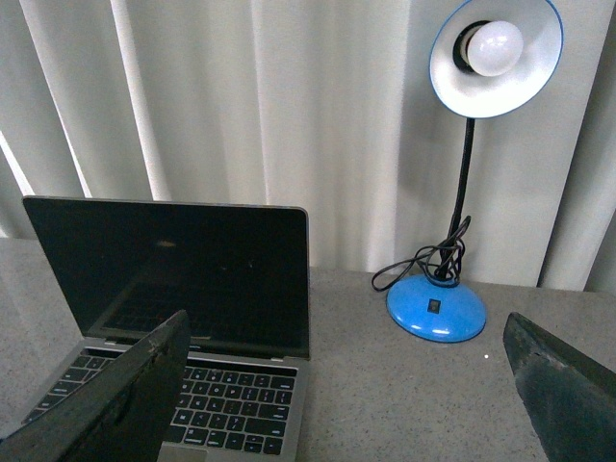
Q: Tell me the coordinates of the blue desk lamp in the camera's frame of reference, where the axes are x right, y down, z forward, in m.
A: [0.175, -0.174, 0.352]
Q: Give the laptop lid's location relative to the fingertip point as (x, y, z) in m; axes follow the camera with x right, y down, z forward.
A: [-0.212, -0.017, 0.296]
